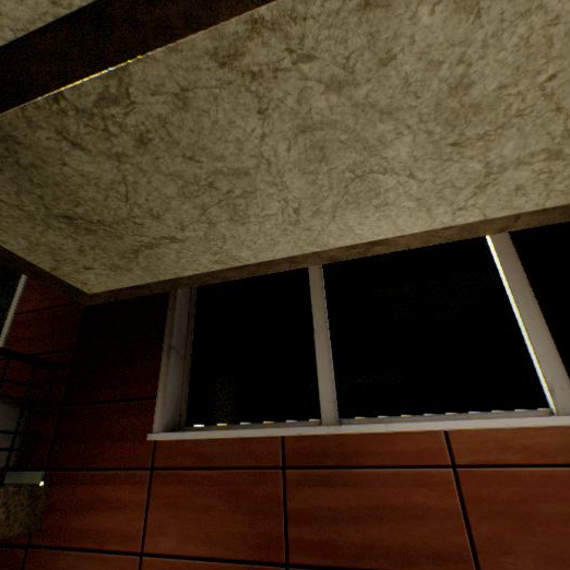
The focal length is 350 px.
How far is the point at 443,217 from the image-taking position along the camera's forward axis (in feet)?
7.85

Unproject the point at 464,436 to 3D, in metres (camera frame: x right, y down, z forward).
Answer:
(1.03, 0.87, 2.14)

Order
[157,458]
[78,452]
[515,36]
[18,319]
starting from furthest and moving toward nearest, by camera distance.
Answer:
[18,319], [78,452], [157,458], [515,36]

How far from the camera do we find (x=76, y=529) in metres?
2.47

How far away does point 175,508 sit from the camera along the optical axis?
7.76 feet

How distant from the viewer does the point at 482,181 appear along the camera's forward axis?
2101 mm

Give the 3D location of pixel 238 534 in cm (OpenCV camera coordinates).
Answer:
(-30, 156, 220)

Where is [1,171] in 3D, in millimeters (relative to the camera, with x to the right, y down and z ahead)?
(-1560, -622, 1788)

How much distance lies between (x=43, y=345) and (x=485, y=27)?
404 cm

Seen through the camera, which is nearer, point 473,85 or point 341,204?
point 473,85

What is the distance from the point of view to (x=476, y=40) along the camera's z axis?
4.54 feet

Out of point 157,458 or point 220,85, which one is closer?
point 220,85

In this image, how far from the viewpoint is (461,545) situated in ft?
6.35

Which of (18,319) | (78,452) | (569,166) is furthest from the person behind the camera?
(18,319)

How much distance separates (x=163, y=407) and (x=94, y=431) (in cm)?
66

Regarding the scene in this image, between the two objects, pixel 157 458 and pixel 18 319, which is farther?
pixel 18 319

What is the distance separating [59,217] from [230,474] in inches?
80.6

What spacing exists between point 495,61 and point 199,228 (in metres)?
1.77

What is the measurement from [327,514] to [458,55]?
2.43m

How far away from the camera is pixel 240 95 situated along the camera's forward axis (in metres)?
1.51

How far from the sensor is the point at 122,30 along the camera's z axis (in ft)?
4.05

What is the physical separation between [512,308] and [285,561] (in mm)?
2181

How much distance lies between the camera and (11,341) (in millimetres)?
3462
